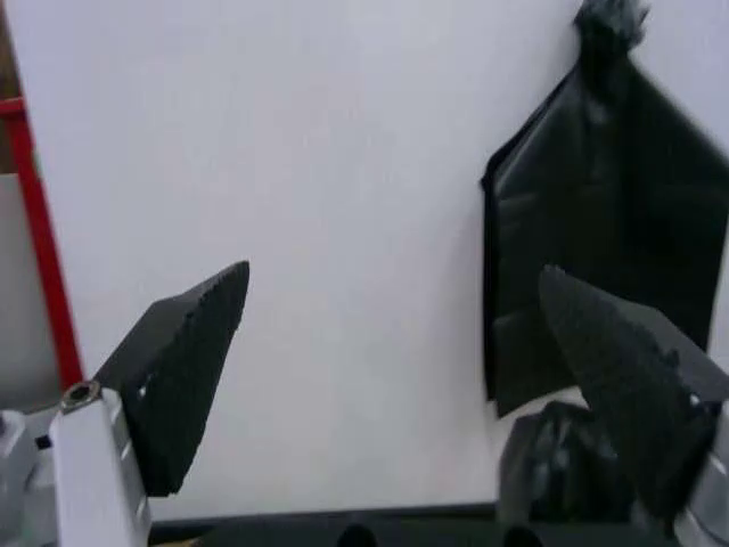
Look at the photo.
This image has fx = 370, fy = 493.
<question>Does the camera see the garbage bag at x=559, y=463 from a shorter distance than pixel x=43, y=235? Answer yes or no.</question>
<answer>Yes.</answer>
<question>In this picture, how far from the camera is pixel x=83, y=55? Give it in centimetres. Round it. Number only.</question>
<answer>48</answer>
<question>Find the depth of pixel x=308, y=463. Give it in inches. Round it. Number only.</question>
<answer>24</answer>
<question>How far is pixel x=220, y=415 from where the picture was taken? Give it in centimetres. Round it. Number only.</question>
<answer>58</answer>
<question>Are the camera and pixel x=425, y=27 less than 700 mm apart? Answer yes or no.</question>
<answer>Yes.</answer>
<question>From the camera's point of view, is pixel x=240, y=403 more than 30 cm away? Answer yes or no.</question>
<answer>Yes.</answer>
